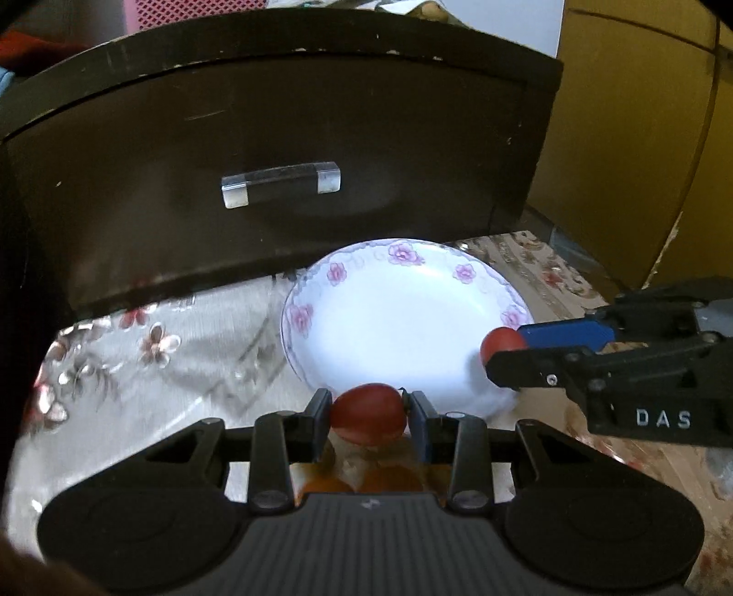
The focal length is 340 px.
What's the range from the camera to the spot at (466,121)? Use a full sentence. -> The spot at (466,121) has a depth from the camera of 25.9 centimetres.
Quick one: depth of the spot at (410,129)? Use a full sentence. -> The scene depth at the spot at (410,129) is 25.1 centimetres.
How far back from the lens is the spot at (327,91)? Use a full sentence. -> Relative to the camera, the spot at (327,91) sits at a depth of 20.7 centimetres.
Is the spot at (422,182) set back farther from the camera than the spot at (440,74)? -> yes
the depth at the spot at (457,180)? Use a full sentence. -> From the lens, the spot at (457,180) is about 30.4 centimetres away.
For this image, determine the depth of the spot at (107,307). Use a full sentence. -> The scene depth at the spot at (107,307) is 25.0 centimetres.
Estimate the distance that separates the spot at (457,180) and the spot at (440,74). Use a full sentence. -> The 3D distance between the spot at (457,180) and the spot at (440,74) comes to 10.9 centimetres.
